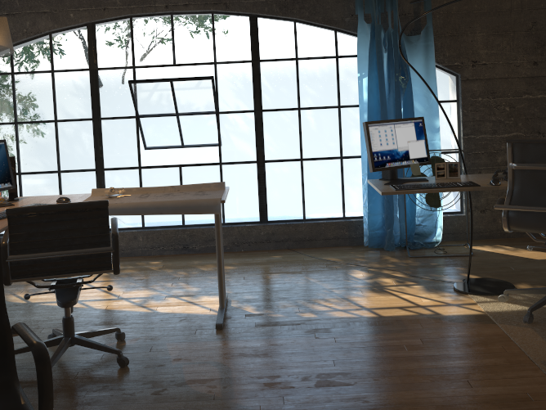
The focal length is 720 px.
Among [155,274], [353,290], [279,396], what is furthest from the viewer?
[155,274]

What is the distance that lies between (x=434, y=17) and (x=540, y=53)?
0.93 metres

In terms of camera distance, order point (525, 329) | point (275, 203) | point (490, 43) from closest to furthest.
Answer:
point (525, 329), point (490, 43), point (275, 203)

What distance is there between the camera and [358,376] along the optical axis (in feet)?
11.5

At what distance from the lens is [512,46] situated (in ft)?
19.2

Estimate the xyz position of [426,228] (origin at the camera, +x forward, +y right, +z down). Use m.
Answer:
(5.94, 1.24, 0.19)

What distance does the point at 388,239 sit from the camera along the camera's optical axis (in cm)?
583

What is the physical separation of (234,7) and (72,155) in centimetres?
1558

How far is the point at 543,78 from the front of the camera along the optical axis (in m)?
5.91

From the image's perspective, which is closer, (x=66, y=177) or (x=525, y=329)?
(x=525, y=329)

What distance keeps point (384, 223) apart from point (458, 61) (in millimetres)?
1456

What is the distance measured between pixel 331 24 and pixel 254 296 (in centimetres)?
237

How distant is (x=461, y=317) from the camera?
4.25 meters

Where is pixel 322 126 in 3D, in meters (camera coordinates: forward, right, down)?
(17.39, 1.20, -1.90)

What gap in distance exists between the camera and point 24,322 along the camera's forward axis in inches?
178

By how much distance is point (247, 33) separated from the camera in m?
19.4

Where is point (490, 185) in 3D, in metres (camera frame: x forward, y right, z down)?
(4.21, 1.25, -0.12)

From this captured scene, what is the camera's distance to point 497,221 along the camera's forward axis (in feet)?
20.0

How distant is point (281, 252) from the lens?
600 cm

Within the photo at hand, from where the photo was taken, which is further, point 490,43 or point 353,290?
point 490,43

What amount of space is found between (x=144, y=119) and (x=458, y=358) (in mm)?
16774

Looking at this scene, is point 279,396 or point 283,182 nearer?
point 279,396

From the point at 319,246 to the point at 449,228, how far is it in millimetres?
1086
